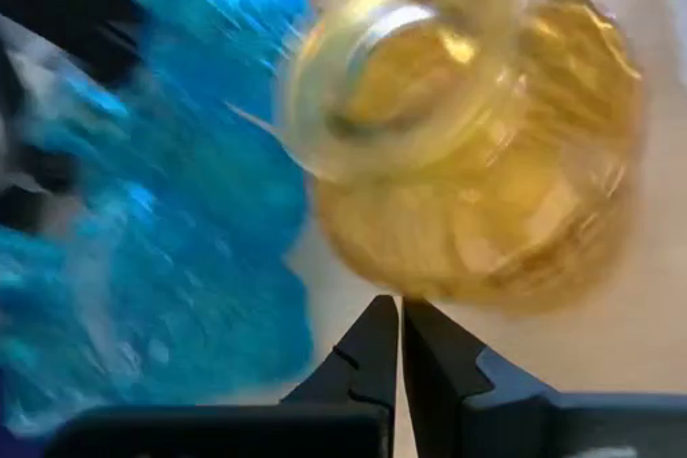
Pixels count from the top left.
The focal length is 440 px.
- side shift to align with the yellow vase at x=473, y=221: 2.2 centimeters to the right
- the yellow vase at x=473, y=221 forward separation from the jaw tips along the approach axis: 1.6 centimeters
